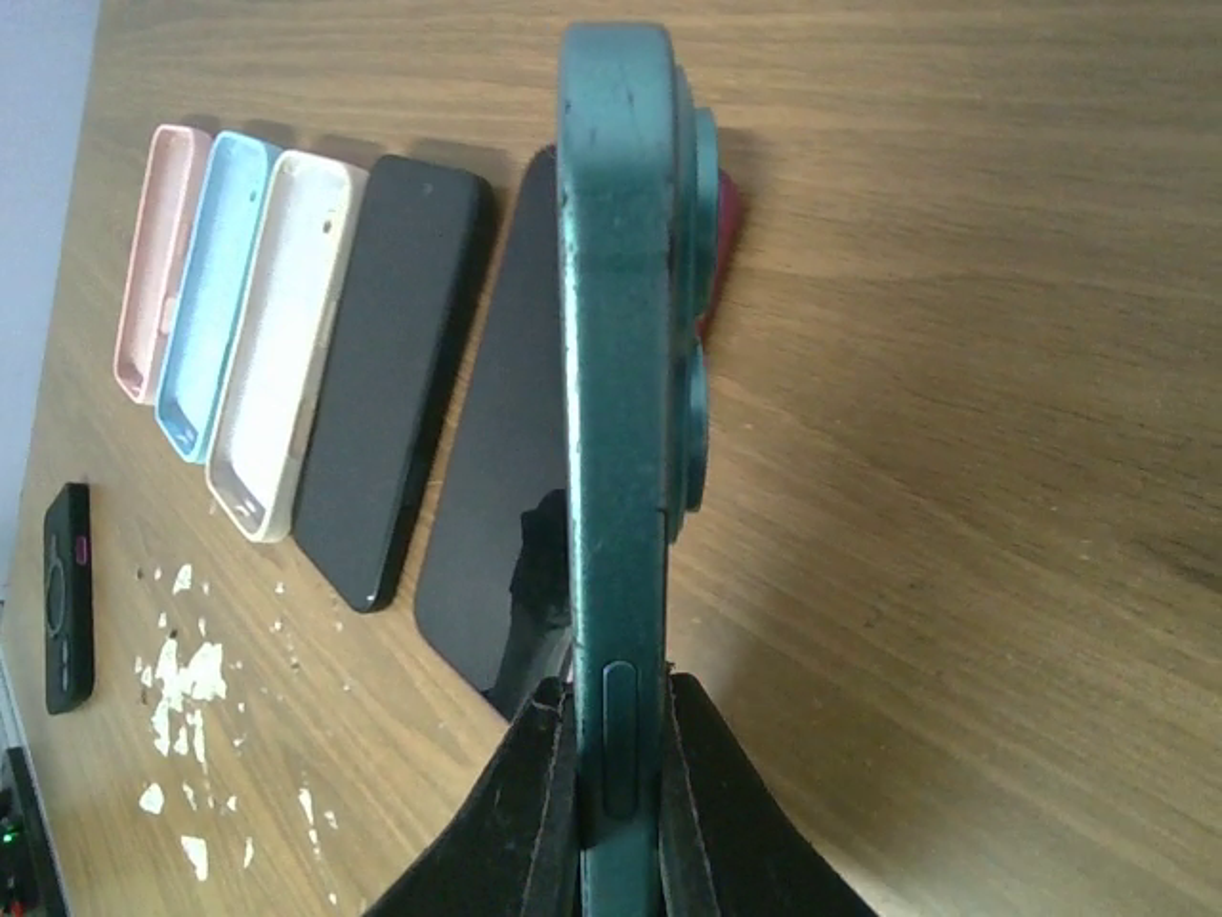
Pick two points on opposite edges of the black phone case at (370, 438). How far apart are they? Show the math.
Actual size ≈ 14.6 cm
Opposite edges: (333, 586), (441, 166)
Apparent size = √((441 - 333)² + (586 - 166)²) = 434 px
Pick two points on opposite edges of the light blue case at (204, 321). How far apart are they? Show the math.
Actual size ≈ 15.3 cm
Opposite edges: (174, 448), (248, 138)
Apparent size = √((248 - 174)² + (448 - 138)²) = 319 px
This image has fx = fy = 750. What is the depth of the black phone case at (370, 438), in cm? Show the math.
Depth = focal length × actual size / apparent size = 750 × 14.6 / 434 = 25.2 cm
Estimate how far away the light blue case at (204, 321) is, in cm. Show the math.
Depth = focal length × actual size / apparent size = 750 × 15.3 / 319 = 36.0 cm
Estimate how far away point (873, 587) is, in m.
0.140
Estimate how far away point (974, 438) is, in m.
0.130
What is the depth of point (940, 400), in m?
0.134
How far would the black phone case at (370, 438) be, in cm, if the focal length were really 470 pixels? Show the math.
Depth = focal length × actual size / apparent size = 470 × 14.6 / 434 = 15.8 cm
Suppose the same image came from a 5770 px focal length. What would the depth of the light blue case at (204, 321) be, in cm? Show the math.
Depth = focal length × actual size / apparent size = 5770 × 15.3 / 319 = 276.7 cm
